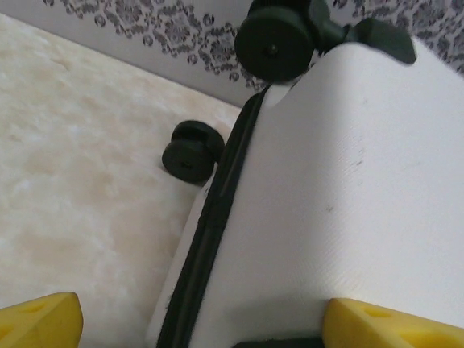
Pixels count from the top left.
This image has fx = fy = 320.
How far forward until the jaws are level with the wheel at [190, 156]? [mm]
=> The wheel at [190, 156]: 243 millimetres.
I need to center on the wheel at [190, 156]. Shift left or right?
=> left
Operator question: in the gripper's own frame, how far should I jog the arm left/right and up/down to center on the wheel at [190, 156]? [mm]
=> It's 15 millimetres to the left and 35 millimetres down in the gripper's frame.
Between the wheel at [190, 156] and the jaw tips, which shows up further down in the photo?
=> The jaw tips are further down in the photo.
